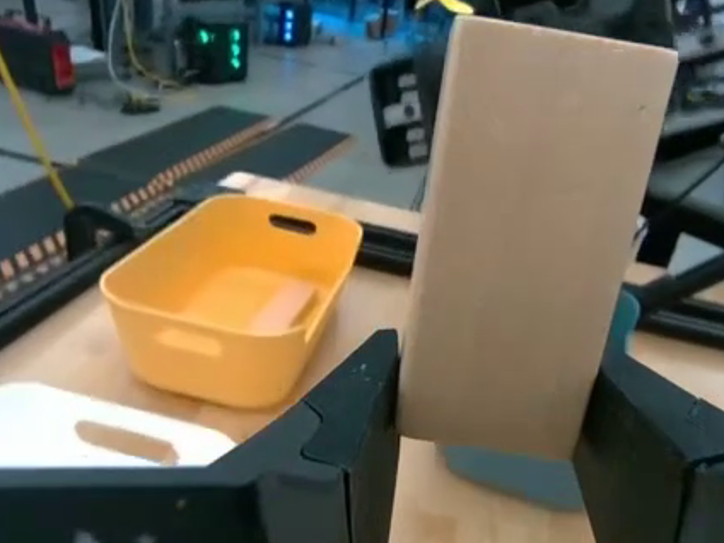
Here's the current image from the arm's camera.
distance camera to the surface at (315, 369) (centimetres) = 45.1
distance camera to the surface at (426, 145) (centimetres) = 29.0
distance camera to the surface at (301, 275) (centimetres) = 54.4
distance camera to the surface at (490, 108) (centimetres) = 7.5
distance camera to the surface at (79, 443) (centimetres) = 30.0
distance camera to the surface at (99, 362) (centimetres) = 43.3
